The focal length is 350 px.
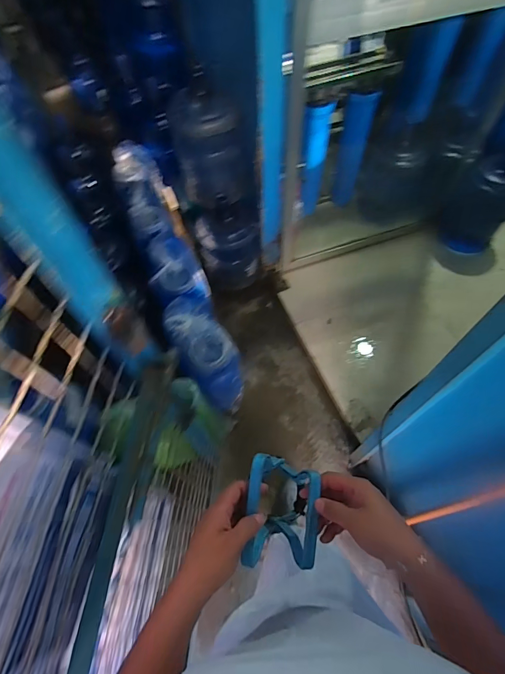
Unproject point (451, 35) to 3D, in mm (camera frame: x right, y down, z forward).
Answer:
(731, -1105, 1299)

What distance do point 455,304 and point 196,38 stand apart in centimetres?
169.6

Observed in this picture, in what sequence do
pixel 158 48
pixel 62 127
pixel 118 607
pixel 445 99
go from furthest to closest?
pixel 62 127 → pixel 158 48 → pixel 445 99 → pixel 118 607

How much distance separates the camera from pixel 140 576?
0.660m

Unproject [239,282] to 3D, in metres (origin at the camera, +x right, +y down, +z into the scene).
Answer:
(-0.067, -0.270, 1.750)

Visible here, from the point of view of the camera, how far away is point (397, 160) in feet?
5.558

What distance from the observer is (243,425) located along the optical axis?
56.05 inches

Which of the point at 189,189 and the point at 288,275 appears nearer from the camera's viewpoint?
the point at 189,189

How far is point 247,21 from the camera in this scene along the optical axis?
0.928 metres

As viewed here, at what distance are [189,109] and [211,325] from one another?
0.760 m

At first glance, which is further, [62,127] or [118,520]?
[62,127]

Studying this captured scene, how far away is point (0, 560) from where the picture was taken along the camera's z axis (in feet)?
1.068

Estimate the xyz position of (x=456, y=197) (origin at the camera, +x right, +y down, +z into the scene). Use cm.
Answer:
(96.0, -65.5, 166.3)

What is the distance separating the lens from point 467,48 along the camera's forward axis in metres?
1.367

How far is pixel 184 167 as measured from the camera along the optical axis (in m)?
1.399

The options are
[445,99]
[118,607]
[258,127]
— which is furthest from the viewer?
[445,99]

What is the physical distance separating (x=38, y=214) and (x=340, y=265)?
5.075 ft

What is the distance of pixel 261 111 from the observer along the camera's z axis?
1.075 metres

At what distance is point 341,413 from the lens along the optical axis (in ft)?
4.670

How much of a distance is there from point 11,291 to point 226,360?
2.862 ft

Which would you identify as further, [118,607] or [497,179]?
[497,179]

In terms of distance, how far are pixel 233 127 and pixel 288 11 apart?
1.189ft

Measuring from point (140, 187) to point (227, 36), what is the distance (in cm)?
62.7
